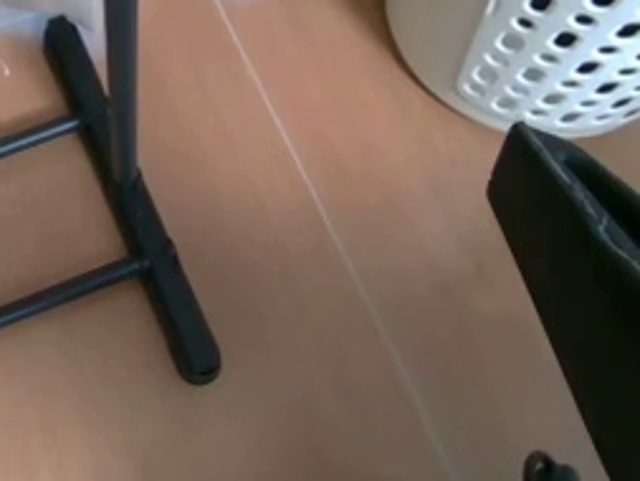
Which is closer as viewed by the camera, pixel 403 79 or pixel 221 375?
pixel 221 375

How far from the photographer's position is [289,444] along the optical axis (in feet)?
2.582

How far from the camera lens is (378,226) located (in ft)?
2.895

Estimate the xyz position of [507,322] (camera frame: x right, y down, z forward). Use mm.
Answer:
(175, 79, 873)

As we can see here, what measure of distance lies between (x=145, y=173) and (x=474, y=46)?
1.122 ft

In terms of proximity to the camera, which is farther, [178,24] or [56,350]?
[178,24]

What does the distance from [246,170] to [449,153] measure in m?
0.218

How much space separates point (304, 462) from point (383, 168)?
31.5 cm

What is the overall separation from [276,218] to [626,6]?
14.33 inches

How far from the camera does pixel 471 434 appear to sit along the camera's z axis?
826mm

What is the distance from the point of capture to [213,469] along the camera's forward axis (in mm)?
765

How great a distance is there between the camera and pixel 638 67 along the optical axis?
0.764 m

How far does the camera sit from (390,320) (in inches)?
33.42

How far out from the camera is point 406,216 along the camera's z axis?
892 mm

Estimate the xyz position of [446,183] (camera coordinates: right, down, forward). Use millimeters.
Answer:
(126, -61, 916)

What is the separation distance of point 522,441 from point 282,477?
0.226 meters

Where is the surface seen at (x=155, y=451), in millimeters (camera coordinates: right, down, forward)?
(-152, 194, 759)

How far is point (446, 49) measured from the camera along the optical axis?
2.783 ft

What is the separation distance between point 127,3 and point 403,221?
44.7 cm

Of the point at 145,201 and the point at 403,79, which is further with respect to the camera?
the point at 403,79

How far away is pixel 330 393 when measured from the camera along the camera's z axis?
0.811 metres
